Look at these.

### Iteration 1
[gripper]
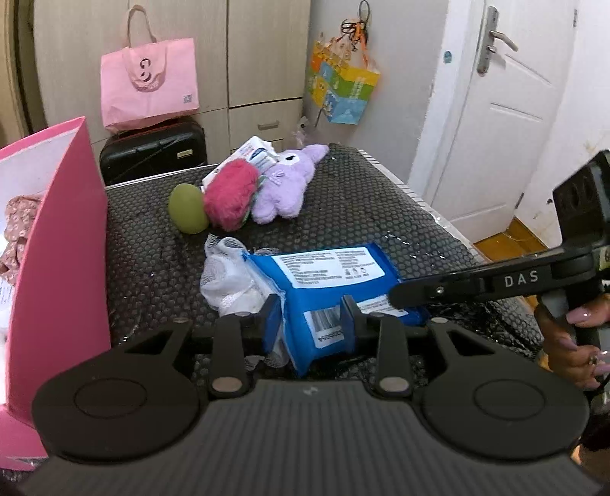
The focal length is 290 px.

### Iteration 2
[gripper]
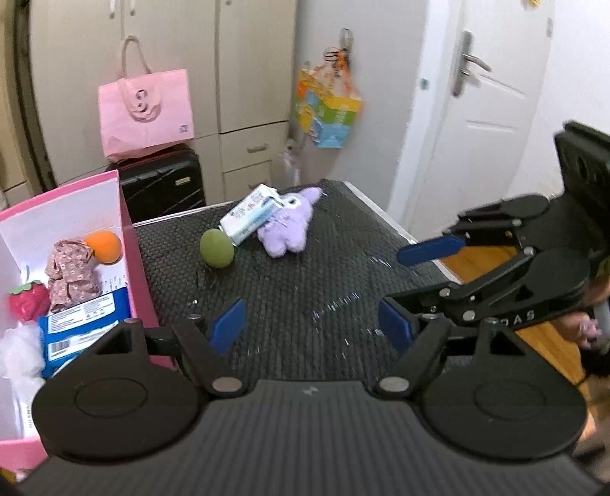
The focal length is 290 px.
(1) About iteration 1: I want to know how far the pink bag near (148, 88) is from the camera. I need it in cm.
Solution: The depth is 69 cm.
